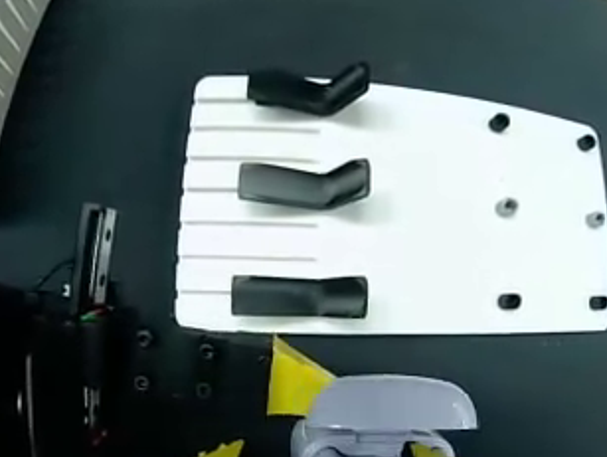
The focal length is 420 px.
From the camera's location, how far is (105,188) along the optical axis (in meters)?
0.25

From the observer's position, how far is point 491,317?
0.24 metres

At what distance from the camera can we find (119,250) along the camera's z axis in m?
0.24

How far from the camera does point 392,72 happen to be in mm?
275

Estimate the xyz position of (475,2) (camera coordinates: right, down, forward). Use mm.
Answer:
(139, -197, 295)

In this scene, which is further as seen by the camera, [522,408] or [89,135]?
[89,135]

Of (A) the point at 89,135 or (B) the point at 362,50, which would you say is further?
(B) the point at 362,50

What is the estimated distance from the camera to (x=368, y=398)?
0.10 metres

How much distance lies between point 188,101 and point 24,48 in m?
0.17

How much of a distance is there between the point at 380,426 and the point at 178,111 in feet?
0.77

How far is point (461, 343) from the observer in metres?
0.24

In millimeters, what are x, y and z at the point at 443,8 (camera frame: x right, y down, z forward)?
(108, -181, 291)

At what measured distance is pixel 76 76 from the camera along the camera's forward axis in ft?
0.87

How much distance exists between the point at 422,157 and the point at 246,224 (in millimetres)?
116

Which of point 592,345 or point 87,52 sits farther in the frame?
point 87,52

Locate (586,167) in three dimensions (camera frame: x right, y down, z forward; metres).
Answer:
(0.211, -0.054, 0.261)

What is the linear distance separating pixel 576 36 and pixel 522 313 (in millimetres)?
270

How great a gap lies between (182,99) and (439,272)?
199 millimetres

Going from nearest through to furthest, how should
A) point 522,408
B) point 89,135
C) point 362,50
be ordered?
point 522,408, point 89,135, point 362,50

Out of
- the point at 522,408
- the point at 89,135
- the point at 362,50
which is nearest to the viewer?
the point at 522,408

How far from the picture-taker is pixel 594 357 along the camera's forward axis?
243mm

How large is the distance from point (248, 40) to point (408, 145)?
134mm

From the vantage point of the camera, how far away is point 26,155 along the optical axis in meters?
0.25
